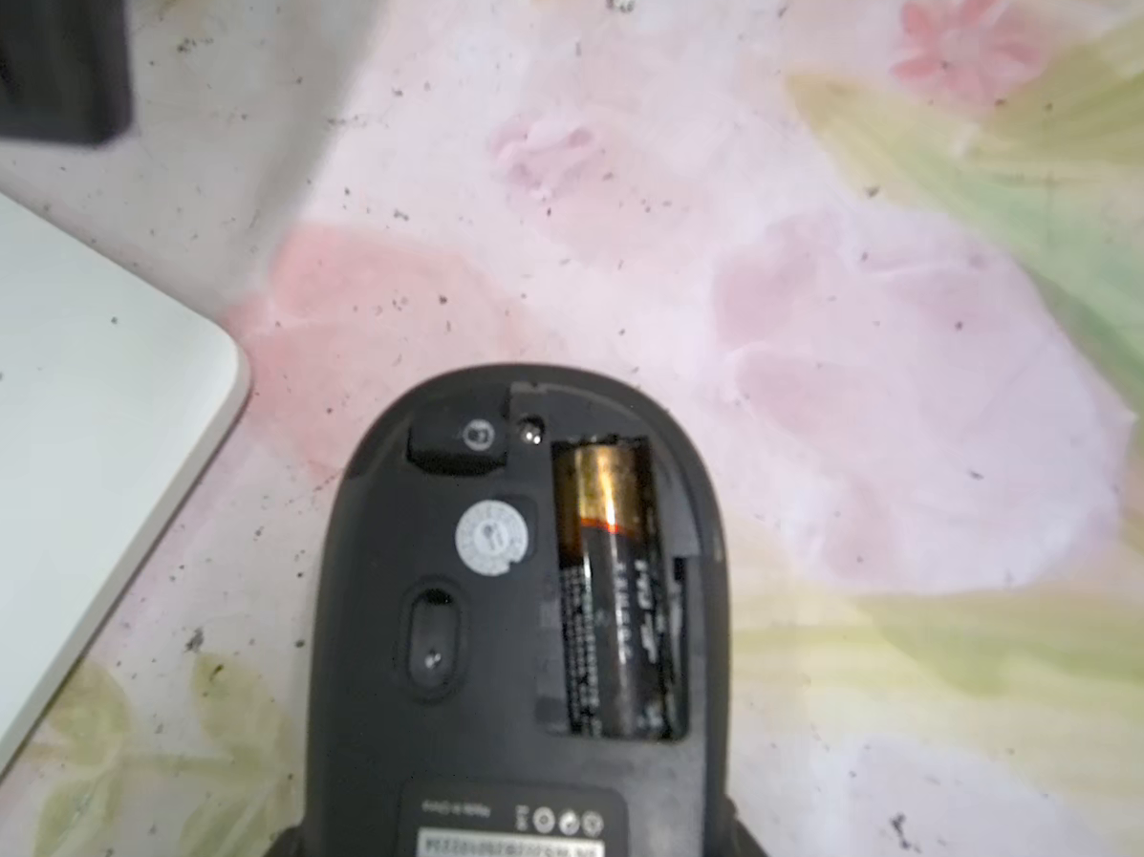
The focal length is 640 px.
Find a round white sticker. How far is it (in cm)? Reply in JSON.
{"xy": [491, 528], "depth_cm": 9.4}
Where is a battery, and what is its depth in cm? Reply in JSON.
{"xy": [612, 604], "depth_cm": 9.1}
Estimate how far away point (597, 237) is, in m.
0.135
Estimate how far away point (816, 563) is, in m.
0.113
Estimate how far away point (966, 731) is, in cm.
10.4
